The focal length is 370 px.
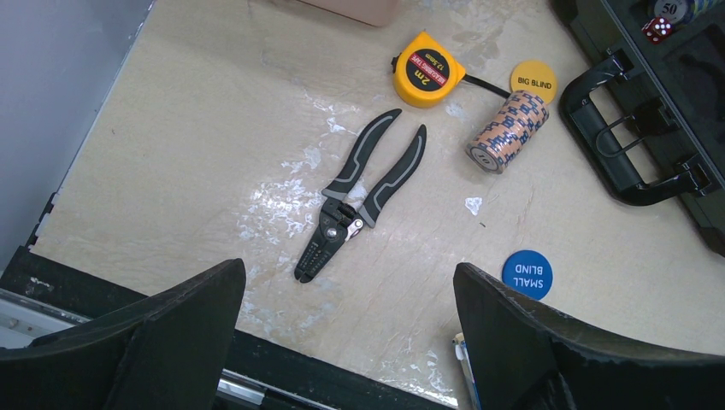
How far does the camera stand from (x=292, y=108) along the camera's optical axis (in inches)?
13.26

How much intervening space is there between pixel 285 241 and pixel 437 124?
177 mm

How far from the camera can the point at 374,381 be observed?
0.33 meters

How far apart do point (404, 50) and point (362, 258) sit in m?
0.19

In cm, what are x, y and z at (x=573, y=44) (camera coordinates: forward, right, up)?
(37.1, 20.9, 16.4)

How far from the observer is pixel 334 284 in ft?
1.08

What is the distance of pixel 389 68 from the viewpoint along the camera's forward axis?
0.35 metres

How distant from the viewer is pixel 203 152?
325mm

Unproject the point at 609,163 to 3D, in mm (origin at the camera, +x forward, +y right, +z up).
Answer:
(343, 227, 40)

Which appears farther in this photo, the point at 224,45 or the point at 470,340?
the point at 224,45

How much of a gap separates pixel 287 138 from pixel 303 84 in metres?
0.05

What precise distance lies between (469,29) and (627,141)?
19.1 centimetres

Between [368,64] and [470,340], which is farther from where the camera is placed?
[368,64]

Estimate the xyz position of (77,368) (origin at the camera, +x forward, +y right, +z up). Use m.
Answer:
(0.061, -0.048, -0.027)

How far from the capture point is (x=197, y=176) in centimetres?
32.3

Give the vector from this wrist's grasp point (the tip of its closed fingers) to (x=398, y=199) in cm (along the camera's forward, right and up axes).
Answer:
(19.2, 3.7, 3.1)

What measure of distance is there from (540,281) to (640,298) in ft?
0.35

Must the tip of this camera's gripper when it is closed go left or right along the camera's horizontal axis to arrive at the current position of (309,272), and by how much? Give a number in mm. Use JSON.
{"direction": "left", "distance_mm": 43}

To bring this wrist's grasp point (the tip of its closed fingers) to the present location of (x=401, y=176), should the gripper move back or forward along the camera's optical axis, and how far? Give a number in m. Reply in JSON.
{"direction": "forward", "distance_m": 0.182}

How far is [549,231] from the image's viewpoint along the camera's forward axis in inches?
13.89

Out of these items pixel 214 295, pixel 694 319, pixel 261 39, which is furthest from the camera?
pixel 694 319

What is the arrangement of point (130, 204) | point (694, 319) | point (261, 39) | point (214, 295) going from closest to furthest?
point (214, 295), point (130, 204), point (261, 39), point (694, 319)

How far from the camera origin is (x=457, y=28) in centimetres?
36.0

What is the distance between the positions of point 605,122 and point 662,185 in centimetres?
8.0

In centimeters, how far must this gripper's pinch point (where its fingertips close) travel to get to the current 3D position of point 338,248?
17.6

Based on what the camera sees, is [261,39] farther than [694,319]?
No

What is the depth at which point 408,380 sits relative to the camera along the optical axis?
0.33m
